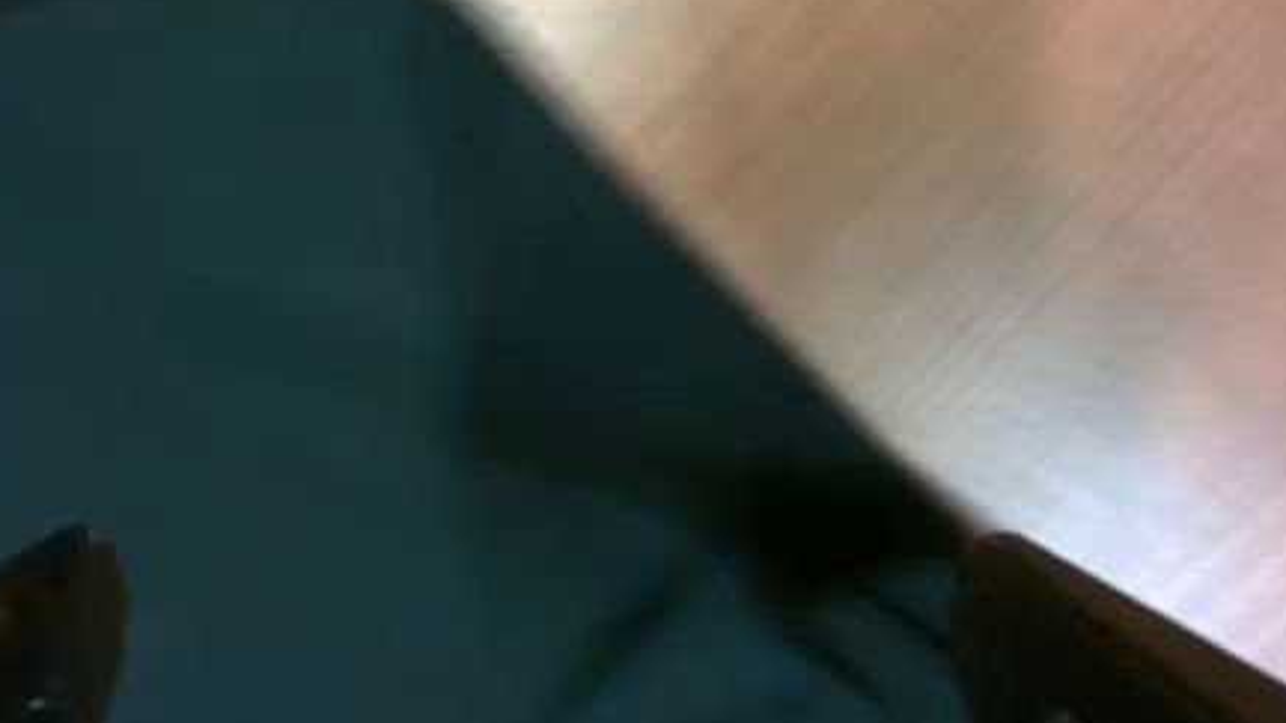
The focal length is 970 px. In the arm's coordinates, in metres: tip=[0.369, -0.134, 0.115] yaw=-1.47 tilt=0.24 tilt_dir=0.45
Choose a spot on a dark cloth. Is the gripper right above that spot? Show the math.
Dark cloth: pixel (144, 251)
Going straight down, the gripper lands at: (586, 274)
Gap right in the image: about -0.103 m
Gap up in the image: about 0.001 m
Image right, in the arm's axes = (cos(yaw), sin(yaw)) = (cos(-1.47), sin(-1.47)) = (0.101, -0.995)
Image up, in the arm's axes = (-sin(yaw), cos(yaw)) = (0.995, 0.101)
Move = gap right * image right + gap up * image up = -0.103 * (0.101, -0.995) + 0.001 * (0.995, 0.101) = (-0.009, 0.103) m
New position = tip + move = (0.369, -0.134) + (-0.009, 0.103) = (0.360, -0.031) m
Distance to move = sqrt((-0.009)^2 + 0.103^2) = 0.103 m
Lined up (within 0.02 m)? 0.103 >= 0.02, so no
